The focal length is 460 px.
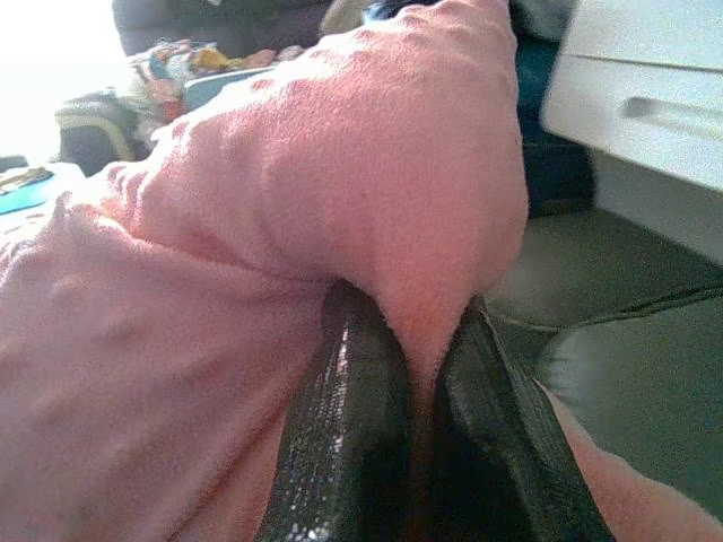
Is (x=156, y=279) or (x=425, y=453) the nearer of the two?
(x=425, y=453)

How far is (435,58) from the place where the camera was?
0.352 ft

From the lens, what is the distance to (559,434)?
0.062 m

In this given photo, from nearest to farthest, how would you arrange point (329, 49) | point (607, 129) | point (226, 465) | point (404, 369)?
point (404, 369) < point (226, 465) < point (329, 49) < point (607, 129)

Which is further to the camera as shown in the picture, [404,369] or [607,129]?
[607,129]

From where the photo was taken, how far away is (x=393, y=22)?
14.4 cm

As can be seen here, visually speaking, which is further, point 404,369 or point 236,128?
point 236,128

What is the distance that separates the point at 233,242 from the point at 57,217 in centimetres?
6.8

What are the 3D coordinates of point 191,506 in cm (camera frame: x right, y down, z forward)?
(-3.3, 4.5, 8.7)

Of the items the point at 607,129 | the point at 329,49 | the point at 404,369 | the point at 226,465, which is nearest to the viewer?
the point at 404,369

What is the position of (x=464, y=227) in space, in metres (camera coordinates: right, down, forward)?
(0.017, -0.007, 0.074)

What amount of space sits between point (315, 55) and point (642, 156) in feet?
1.597

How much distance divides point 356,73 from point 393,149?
0.096ft

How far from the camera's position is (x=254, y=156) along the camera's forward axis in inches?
3.72

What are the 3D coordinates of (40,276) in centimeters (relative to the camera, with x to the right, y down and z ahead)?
(-8.6, 0.1, 11.9)

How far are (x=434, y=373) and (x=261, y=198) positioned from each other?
5.0 cm

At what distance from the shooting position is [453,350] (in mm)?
65

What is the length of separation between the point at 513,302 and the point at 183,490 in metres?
0.478

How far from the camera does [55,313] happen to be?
0.363 ft

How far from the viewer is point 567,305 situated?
1.553ft

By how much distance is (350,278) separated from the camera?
82 millimetres

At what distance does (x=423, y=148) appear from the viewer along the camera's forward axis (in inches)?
3.11
